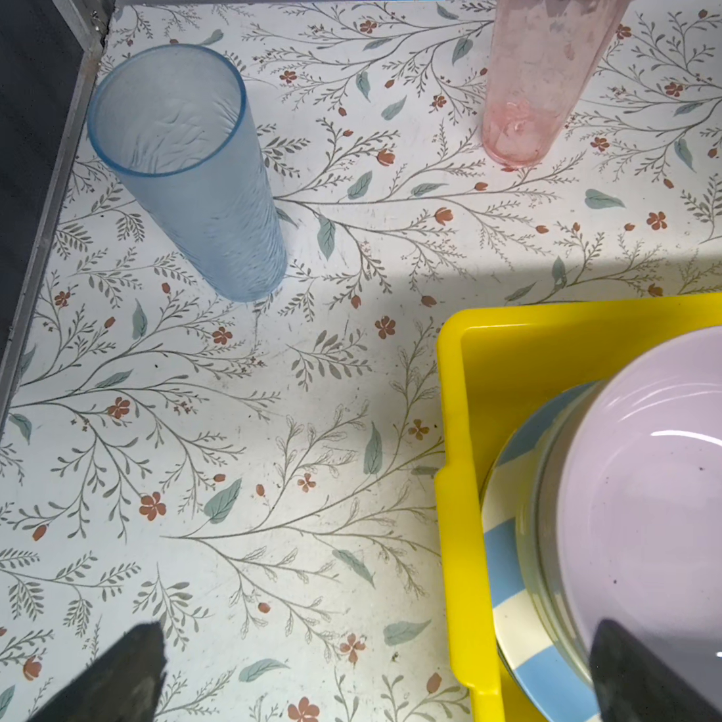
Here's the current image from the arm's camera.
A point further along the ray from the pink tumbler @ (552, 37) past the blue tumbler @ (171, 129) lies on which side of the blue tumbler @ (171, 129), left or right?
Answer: left
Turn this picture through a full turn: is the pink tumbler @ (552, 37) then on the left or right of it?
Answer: right
